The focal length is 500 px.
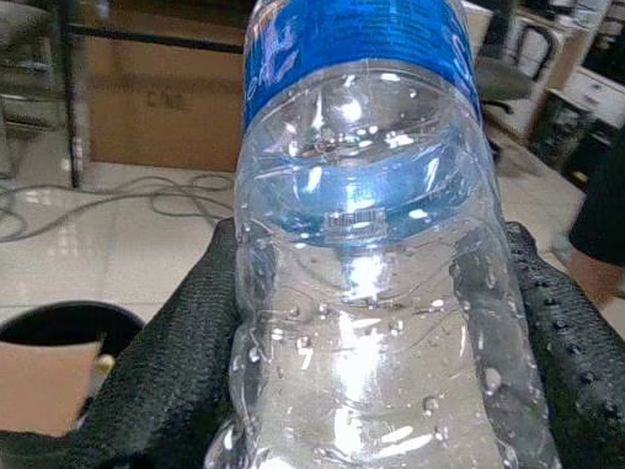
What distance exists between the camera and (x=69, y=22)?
1.28 m

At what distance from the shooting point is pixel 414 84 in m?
0.08

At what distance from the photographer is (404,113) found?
77 mm

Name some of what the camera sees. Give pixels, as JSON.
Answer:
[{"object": "clear plastic bottle", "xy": [362, 225]}]

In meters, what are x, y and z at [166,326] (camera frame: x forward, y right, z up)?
(0.067, -0.019, -0.012)

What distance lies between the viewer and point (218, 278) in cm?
7.4

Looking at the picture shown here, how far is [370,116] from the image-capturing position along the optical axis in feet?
0.25

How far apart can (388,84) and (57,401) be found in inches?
30.48

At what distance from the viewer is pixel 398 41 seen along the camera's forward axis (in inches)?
3.15

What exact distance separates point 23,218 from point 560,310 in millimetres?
1545

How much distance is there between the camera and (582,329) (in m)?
0.07

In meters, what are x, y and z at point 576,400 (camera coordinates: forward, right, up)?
(0.061, 0.032, -0.020)

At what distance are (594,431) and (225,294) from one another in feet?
0.16

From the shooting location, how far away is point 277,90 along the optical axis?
83mm
